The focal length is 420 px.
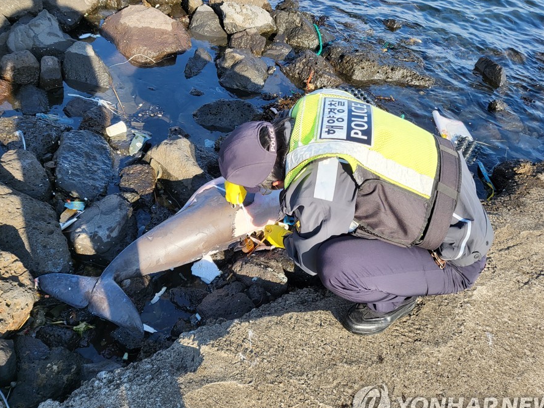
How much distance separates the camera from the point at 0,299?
324cm

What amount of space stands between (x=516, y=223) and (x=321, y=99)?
2.83 metres

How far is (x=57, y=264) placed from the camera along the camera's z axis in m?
4.06

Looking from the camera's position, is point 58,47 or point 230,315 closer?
point 230,315

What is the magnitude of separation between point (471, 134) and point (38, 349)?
7016mm

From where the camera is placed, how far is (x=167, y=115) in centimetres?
649

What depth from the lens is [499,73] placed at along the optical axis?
8508 mm

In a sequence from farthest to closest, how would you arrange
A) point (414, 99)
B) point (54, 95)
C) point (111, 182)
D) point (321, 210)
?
point (414, 99) > point (54, 95) > point (111, 182) > point (321, 210)

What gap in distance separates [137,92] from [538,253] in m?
6.00

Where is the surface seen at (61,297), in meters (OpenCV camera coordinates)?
(-1.95, 0.86, 3.80)

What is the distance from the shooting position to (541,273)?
384 centimetres

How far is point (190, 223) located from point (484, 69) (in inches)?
303

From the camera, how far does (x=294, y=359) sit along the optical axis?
9.93 feet

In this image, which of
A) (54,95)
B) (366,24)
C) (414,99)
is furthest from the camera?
(366,24)

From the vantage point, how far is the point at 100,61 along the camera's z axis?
269 inches

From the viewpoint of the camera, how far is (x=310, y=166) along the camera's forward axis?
8.66ft

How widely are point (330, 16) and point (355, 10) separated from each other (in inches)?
34.9

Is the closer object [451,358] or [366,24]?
[451,358]

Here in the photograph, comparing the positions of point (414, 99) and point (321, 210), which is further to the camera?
point (414, 99)

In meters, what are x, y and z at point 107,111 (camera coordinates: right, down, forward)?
(-2.46, -1.37, 6.12)

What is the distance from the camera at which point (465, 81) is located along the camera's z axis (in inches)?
341

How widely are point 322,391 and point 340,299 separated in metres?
0.89

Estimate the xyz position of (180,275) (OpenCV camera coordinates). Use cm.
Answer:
(-97, 75, 439)
